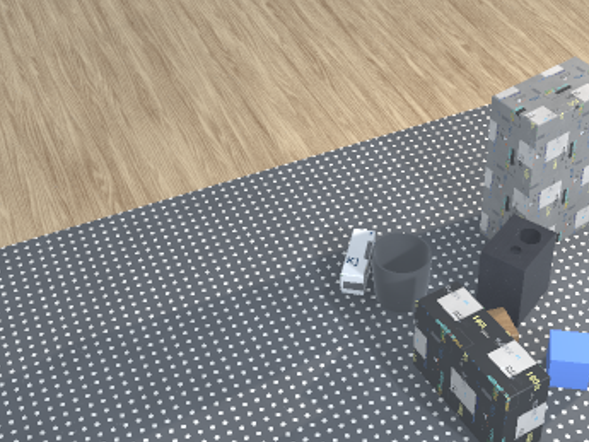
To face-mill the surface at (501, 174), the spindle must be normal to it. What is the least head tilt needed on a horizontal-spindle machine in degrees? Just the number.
0
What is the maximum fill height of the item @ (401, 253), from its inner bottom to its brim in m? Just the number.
0.054
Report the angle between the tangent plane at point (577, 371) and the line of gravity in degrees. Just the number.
2
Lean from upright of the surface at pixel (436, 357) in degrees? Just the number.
0
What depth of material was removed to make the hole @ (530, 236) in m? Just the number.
0.011
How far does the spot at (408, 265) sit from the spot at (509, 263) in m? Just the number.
0.124
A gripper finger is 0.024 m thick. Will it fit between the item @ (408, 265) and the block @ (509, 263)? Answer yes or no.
yes
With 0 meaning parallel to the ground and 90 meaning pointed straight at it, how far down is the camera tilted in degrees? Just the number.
42
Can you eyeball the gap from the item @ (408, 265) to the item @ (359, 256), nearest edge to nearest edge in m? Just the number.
0.008
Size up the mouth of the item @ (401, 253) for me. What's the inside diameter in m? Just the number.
0.054
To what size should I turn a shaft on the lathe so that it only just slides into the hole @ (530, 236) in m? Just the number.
0.022
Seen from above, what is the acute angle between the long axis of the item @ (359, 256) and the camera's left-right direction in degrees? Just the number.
77
